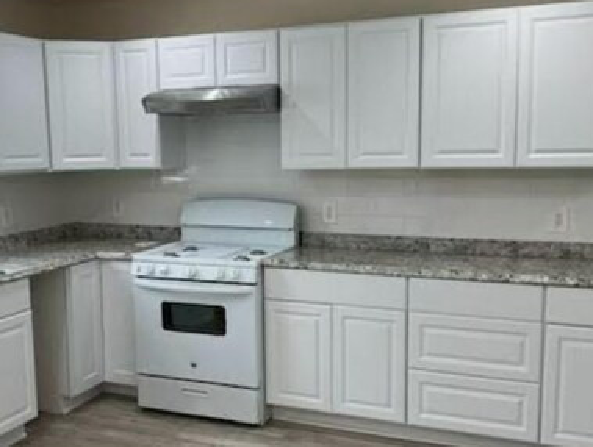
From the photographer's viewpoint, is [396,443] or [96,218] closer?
[396,443]

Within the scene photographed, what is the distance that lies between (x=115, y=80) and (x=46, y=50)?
435 millimetres

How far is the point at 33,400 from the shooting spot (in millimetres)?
3622

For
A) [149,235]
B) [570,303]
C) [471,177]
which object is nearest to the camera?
[570,303]

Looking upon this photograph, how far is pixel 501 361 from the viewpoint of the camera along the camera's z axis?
3.41 m

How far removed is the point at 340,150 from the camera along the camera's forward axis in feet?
12.5

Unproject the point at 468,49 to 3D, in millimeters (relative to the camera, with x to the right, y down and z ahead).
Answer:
(848, -863, 3548)

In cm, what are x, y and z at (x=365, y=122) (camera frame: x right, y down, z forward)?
(36, -53, 375)

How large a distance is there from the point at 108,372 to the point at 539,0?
10.5 ft

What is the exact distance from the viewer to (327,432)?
3811 millimetres

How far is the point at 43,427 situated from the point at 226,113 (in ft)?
6.76

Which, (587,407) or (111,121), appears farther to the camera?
(111,121)

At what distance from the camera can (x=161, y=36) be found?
4476 mm

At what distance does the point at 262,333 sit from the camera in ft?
12.5

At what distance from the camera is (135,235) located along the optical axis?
4.70 m

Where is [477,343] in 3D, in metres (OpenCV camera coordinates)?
(0.87, 0.58, 3.44)

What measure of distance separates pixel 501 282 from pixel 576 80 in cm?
101

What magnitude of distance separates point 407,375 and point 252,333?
2.74 feet

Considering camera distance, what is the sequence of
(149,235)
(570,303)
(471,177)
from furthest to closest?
(149,235) → (471,177) → (570,303)

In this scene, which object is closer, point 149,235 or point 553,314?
point 553,314

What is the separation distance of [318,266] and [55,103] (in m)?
1.89

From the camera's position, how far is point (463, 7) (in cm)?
384

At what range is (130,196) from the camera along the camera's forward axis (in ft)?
15.4
